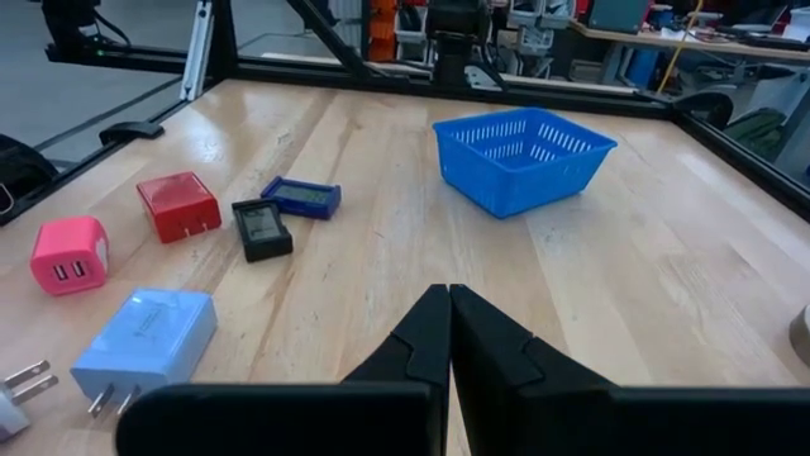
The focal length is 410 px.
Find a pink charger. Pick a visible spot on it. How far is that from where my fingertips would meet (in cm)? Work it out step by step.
Where the fingertips would meet: at (447, 300), depth ~ 10.9 cm
Pink charger: at (70, 253), depth ~ 24.7 cm
Ahead = object depth - fingertip depth = 24.7 - 10.9 = 13.8 cm
Right of the fingertips ~ -21.5 cm
Down from the fingertips ~ -0.4 cm
Distance = sqrt(ahead**2 + right**2 + down**2) = sqrt(13.8**2 + (-21.5)**2 + (-0.4)**2) = 25.6 cm
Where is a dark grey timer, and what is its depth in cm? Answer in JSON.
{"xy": [263, 228], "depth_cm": 31.3}
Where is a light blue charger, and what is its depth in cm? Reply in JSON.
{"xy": [144, 341], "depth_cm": 20.2}
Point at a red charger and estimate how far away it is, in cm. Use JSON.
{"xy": [180, 207], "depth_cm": 30.4}
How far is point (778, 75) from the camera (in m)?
2.410
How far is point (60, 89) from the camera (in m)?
2.633
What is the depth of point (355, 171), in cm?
42.8
